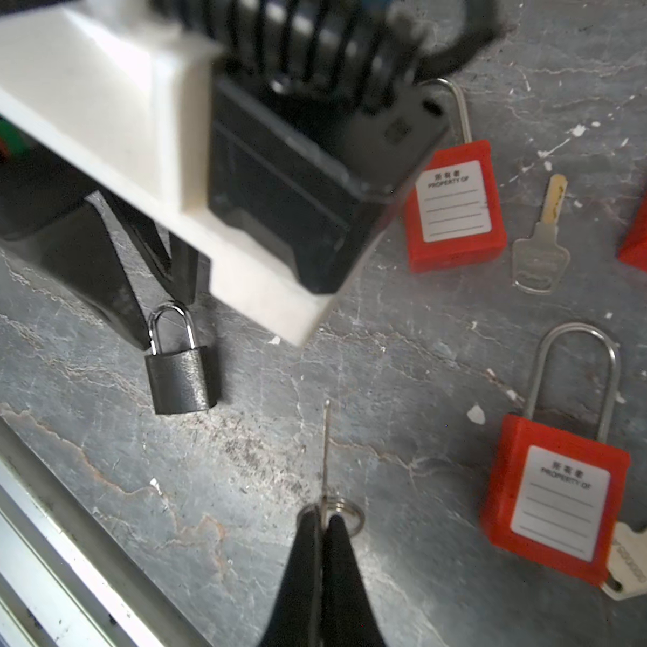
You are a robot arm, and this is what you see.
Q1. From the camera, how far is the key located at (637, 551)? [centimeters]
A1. Approx. 14.1 cm.

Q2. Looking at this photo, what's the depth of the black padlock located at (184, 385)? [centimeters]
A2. Approx. 17.6 cm.

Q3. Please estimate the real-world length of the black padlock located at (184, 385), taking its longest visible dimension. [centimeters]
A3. Approx. 5.6 cm.

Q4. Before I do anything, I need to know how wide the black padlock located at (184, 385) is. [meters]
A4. Approx. 0.031 m.

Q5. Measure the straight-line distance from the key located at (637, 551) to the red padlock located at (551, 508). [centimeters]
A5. Approx. 4.5 cm.

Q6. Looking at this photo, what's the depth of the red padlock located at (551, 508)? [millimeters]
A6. Approx. 131 mm.

